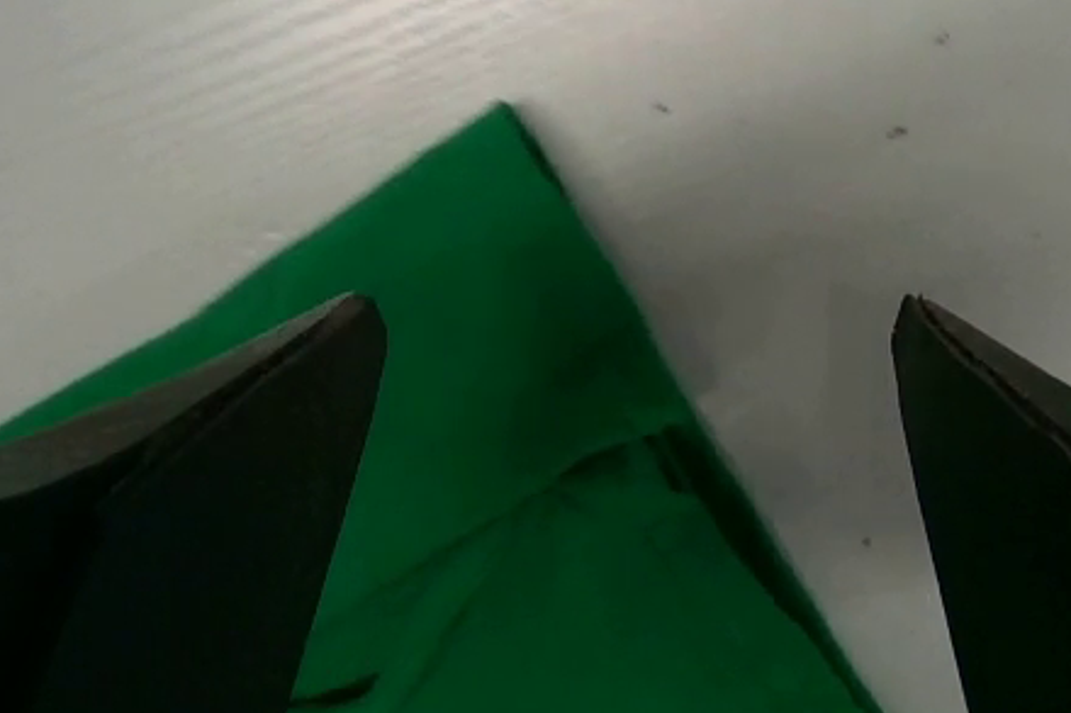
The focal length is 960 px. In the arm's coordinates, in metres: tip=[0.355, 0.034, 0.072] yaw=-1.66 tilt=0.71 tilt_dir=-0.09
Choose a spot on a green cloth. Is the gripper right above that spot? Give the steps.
Green cloth: pixel (561, 592)
Where the gripper would land: (648, 241)
Error right in the image ≈ -0.021 m
Error up in the image ≈ -0.082 m
Image right, in the arm's axes = (cos(yaw), sin(yaw)) = (cos(-1.66), sin(-1.66)) = (-0.089, -0.996)
Image up, in the arm's axes = (-sin(yaw), cos(yaw)) = (0.996, -0.089)
Move = error right × image right + error up × image up = -0.021 × (-0.089, -0.996) + (-0.082) × (0.996, -0.089) = (-0.080, 0.028) m
New position = tip + move = (0.355, 0.034) + (-0.080, 0.028) = (0.275, 0.062) m
Distance to move = √((-0.080)² + 0.028²) = 0.085 m
Lined up (within 0.02 m)? 0.085 ≥ 0.02, so no
